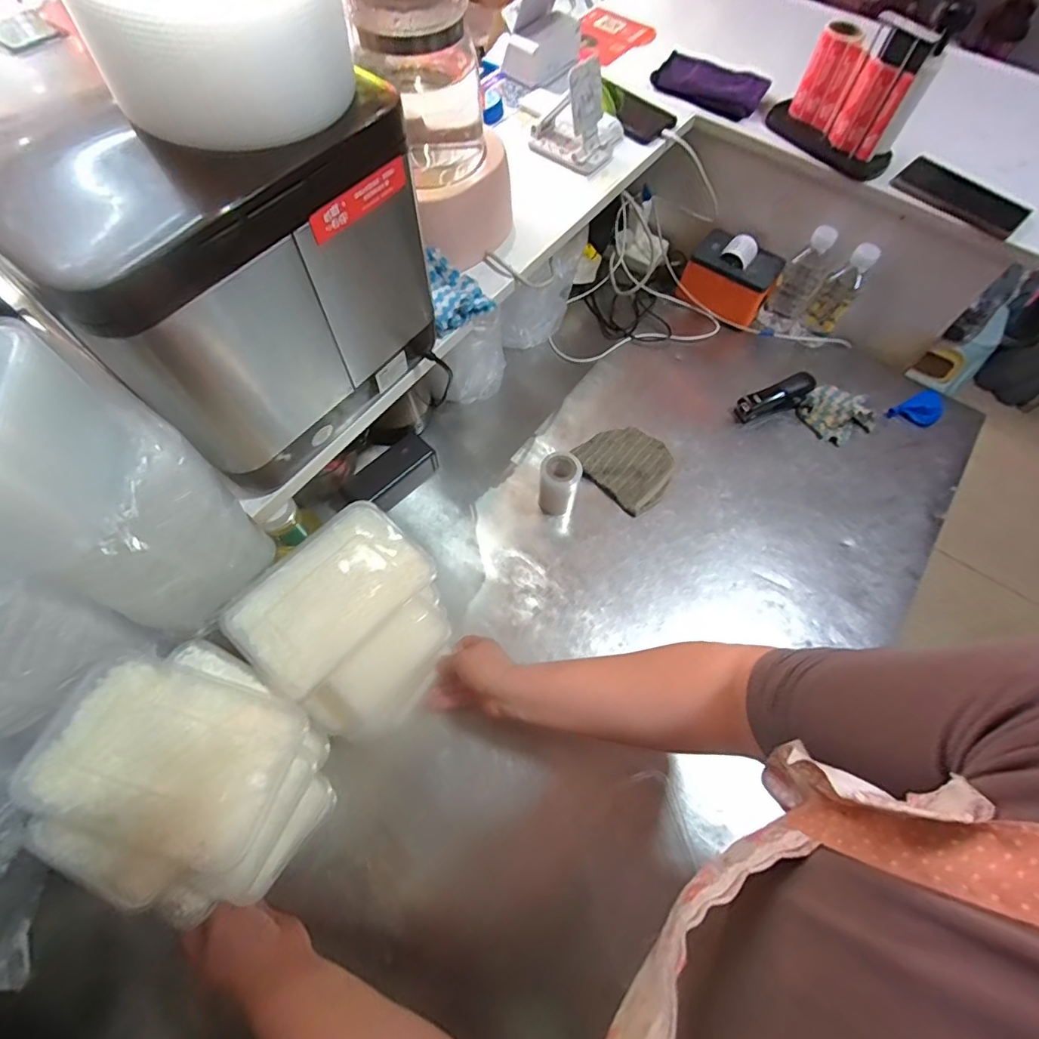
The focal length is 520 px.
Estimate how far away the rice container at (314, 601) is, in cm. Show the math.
Opposite edges: (251, 664), (400, 529)
True size ≈ 18.7 cm
Apparent size = √((400 − 251)² + (664 − 529)²) = 201 px
Distance from the camera = focal length × true size ÷ apparent size = 520 × 18.7 ÷ 201 = 48.4 cm
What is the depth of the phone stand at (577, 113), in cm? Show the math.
Opposite edges: (596, 58), (534, 151)
True size ≈ 14.5 cm
Apparent size = √((596 − 534)² + (151 − 58)²) = 112 px
Distance from the camera = focal length × true size ÷ apparent size = 520 × 14.5 ÷ 112 = 67.3 cm
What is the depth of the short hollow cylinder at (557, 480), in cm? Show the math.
Opposite edges: (561, 451), (557, 517)
True size ≈ 8.8 cm
Apparent size = √((561 − 557)² + (517 − 451)²) = 66 px
Distance from the camera = focal length × true size ÷ apparent size = 520 × 8.8 ÷ 66 = 69.3 cm
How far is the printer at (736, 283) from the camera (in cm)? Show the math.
Opposite edges: (691, 256), (767, 297)
True size ≈ 14.2 cm
Apparent size = √((767 − 691)² + (297 − 256)²) = 86 px
Distance from the camera = focal length × true size ÷ apparent size = 520 × 14.2 ÷ 86 = 85.9 cm
